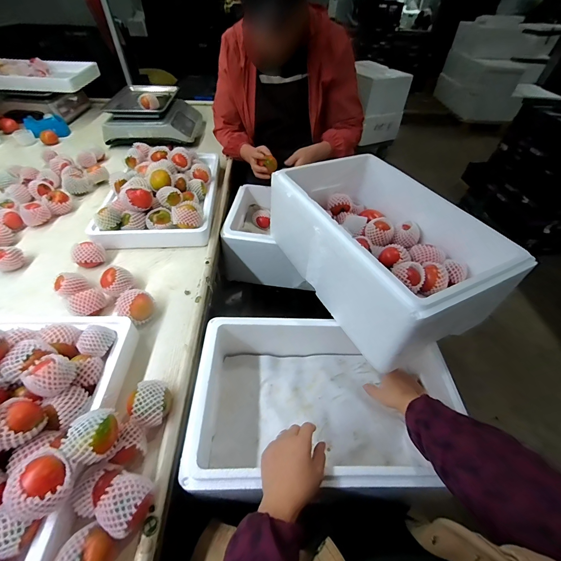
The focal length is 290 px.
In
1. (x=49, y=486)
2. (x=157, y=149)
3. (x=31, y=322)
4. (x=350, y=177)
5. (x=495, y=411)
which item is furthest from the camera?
(x=495, y=411)

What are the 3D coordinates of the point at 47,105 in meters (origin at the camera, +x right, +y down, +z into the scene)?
(-1.061, -0.797, 1.304)

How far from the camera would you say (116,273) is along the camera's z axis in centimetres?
61.7

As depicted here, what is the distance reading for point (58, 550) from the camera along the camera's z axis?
34.7cm

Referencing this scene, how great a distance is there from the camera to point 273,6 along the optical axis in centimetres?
79.8

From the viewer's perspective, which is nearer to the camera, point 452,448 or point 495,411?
point 452,448

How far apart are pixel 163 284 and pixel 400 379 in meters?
0.554

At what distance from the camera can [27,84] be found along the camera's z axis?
48.69 inches

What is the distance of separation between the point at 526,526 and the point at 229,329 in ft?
1.599

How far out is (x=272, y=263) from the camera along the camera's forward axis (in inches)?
32.62

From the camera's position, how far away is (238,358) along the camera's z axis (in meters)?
0.658

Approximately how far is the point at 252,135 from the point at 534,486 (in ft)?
3.820

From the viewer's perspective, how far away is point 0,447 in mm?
367

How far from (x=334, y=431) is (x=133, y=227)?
0.684 metres

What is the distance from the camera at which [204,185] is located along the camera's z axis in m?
0.873

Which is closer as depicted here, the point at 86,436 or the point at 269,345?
the point at 86,436

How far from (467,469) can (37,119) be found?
1849 mm

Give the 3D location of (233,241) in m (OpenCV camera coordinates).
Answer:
(-0.129, -0.108, 0.787)

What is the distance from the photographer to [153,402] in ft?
1.463

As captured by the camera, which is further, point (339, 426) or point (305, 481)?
point (339, 426)

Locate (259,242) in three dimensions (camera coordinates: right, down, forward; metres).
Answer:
(-0.056, -0.104, 0.780)

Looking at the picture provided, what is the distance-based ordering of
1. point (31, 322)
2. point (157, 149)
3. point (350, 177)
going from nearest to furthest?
1. point (31, 322)
2. point (350, 177)
3. point (157, 149)

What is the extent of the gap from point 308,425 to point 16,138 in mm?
1581
